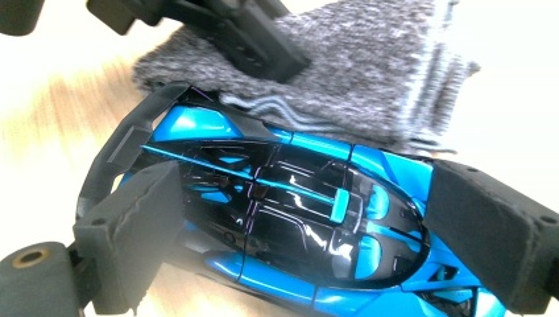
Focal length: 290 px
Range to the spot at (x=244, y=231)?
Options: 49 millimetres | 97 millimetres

97 millimetres

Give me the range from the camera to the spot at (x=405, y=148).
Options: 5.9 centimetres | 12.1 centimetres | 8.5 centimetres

12.1 centimetres

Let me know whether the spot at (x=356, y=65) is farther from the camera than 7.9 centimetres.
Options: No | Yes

Yes

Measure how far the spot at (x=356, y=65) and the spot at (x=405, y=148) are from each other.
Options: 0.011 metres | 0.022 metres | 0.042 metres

0.042 metres

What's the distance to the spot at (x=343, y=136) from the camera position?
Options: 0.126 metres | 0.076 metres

0.126 metres

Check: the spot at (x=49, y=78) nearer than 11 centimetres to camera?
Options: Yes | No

No

